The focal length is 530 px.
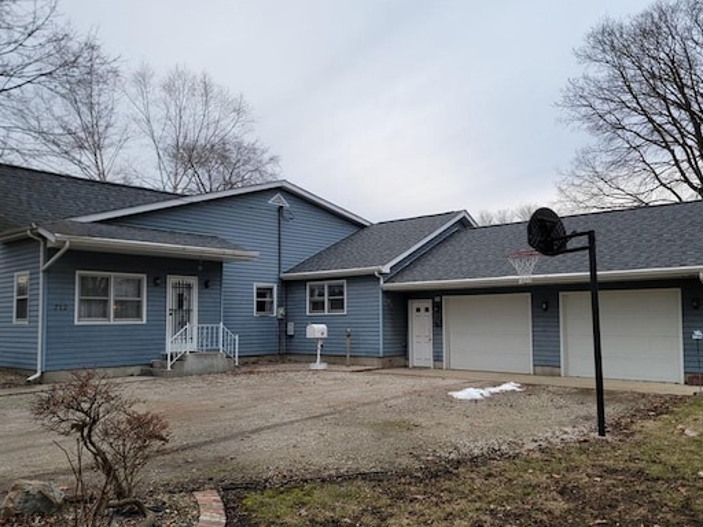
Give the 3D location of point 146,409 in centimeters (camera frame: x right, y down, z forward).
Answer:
(-326, 234, 835)

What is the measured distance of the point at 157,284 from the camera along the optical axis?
13505 mm

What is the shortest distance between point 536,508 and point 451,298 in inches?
423

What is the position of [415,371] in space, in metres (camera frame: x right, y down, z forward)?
(1.71, 2.88, 13.89)

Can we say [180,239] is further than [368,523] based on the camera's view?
Yes

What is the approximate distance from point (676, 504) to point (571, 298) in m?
8.97

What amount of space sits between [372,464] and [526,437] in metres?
2.20

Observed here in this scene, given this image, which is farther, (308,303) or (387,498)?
(308,303)

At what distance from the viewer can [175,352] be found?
1343 cm

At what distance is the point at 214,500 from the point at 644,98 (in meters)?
24.0

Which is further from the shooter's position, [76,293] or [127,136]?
[127,136]

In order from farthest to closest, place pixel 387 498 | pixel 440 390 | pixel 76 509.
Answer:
pixel 440 390
pixel 387 498
pixel 76 509

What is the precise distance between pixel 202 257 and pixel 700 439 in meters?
11.7

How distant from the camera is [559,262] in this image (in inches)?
497

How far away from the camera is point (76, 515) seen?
3255 millimetres

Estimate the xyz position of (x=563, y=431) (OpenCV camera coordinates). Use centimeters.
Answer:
(267, 212, 648)

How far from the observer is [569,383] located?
11.0m

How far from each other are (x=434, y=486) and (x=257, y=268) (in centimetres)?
1279

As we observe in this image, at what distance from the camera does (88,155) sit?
85.2ft

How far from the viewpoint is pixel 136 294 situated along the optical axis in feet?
43.3

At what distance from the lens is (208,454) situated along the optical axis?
556 cm

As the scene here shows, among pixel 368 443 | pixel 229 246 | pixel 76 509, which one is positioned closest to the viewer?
pixel 76 509

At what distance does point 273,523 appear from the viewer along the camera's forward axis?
3730 mm
